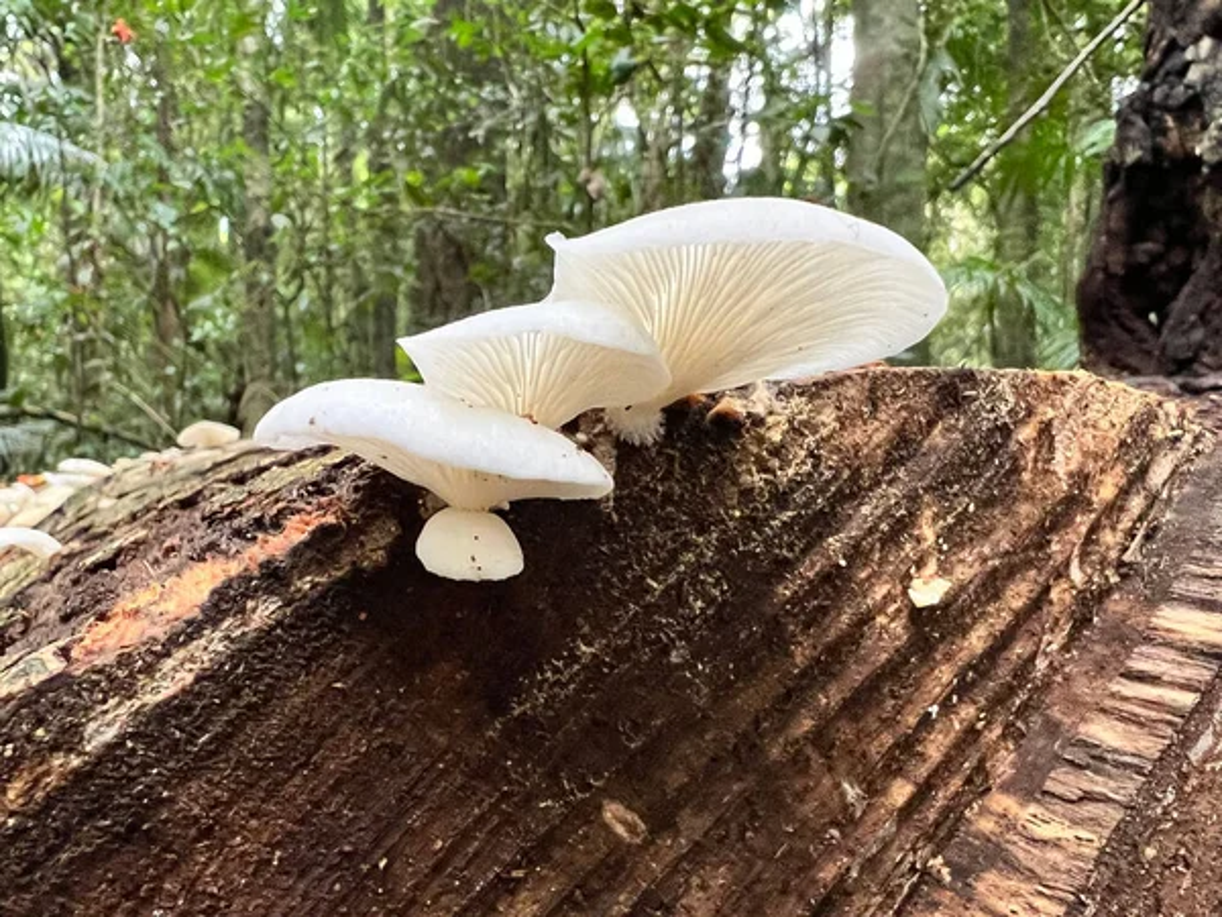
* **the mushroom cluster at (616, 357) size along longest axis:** 5.4 inches
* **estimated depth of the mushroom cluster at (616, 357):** 10.2 inches
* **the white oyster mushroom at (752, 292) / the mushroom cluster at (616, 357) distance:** 1.4 inches
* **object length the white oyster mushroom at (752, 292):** 3.2 inches
